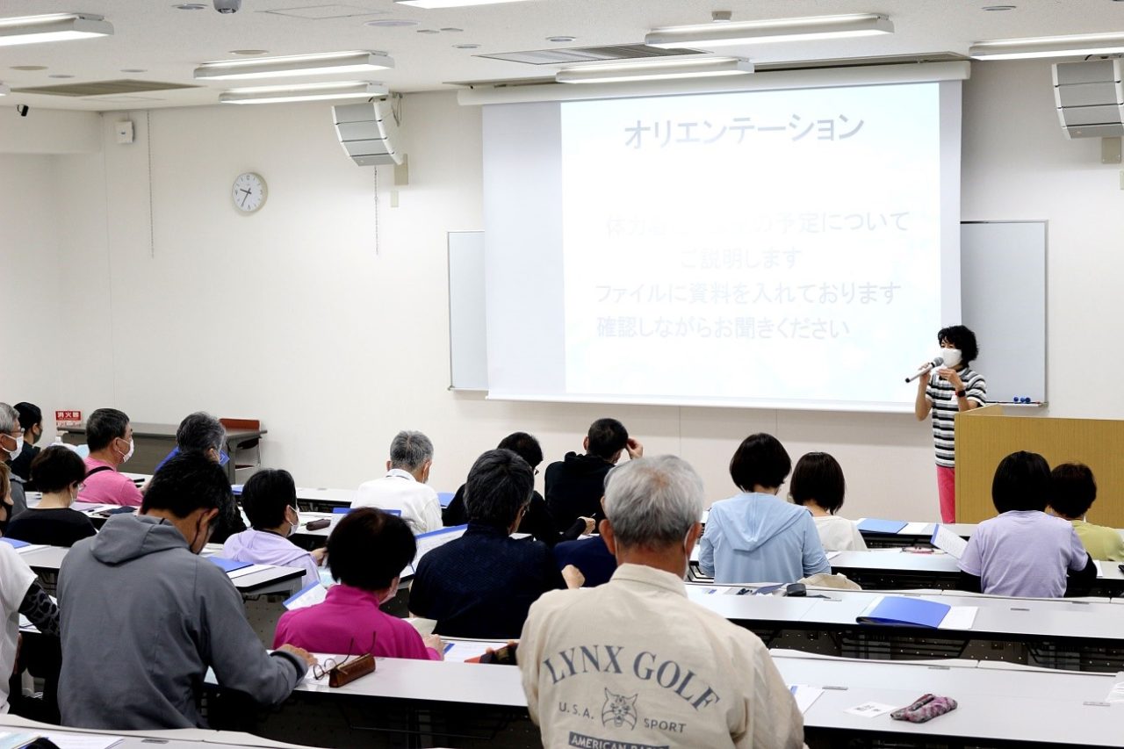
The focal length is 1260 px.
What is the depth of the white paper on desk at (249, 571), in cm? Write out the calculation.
Endpoints: (232, 579), (270, 565)
True size ≈ 13.8 cm
Size in the image = √((270 − 232)² + (579 − 565)²) = 40 px
Distance from the camera = focal length × true size ÷ size in the image = 1260 × 13.8 ÷ 40 = 434.7 cm
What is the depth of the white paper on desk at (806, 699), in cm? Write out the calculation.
Endpoints: (790, 691), (824, 691)
True size ≈ 7.7 cm
Size in the image = 824 − 790 = 34 px
Distance from the camera = focal length × true size ÷ size in the image = 1260 × 7.7 ÷ 34 = 285.4 cm
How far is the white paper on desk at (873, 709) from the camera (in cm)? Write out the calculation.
Endpoints: (844, 709), (896, 709)
True size ≈ 11.4 cm
Size in the image = 896 − 844 = 52 px
Distance from the camera = focal length × true size ÷ size in the image = 1260 × 11.4 ÷ 52 = 276.2 cm
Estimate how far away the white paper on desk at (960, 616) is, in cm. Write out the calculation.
Endpoints: (937, 627), (977, 607)
True size ≈ 13.3 cm
Size in the image = √((977 − 937)² + (627 − 607)²) = 45 px
Distance from the camera = focal length × true size ÷ size in the image = 1260 × 13.3 ÷ 45 = 372.4 cm
